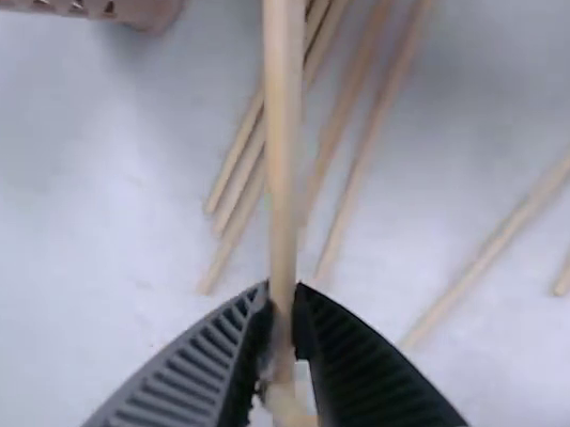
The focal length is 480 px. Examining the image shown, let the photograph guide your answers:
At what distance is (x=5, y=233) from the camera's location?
30.2 cm

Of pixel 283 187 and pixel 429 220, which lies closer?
pixel 283 187

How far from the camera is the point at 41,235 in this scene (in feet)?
0.951

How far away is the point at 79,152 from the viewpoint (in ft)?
0.855

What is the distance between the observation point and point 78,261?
0.283m

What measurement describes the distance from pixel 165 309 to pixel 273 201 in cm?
17.3

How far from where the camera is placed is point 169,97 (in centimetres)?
23.0

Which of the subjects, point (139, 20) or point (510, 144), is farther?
point (139, 20)

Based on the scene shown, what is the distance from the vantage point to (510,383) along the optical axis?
20.3 cm

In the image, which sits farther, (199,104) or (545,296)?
(199,104)

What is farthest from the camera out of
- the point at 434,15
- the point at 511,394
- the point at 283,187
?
the point at 511,394

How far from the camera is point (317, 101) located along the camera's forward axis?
203 mm

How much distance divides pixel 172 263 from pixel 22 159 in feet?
0.349

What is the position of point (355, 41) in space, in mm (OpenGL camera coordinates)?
(28, 69, -191)

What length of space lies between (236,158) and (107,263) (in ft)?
0.348

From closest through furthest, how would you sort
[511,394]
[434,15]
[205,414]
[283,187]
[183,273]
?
[205,414] < [283,187] < [434,15] < [511,394] < [183,273]

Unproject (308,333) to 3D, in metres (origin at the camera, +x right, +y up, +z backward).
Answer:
(0.006, -0.029, -0.115)

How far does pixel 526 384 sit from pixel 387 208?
94 mm

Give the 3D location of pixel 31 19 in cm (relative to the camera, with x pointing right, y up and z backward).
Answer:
(-12.7, 9.7, -24.8)

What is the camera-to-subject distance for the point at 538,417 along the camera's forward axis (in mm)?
202

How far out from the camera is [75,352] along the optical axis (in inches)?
12.07

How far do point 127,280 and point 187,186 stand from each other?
0.235ft

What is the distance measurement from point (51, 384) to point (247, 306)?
10.37 inches
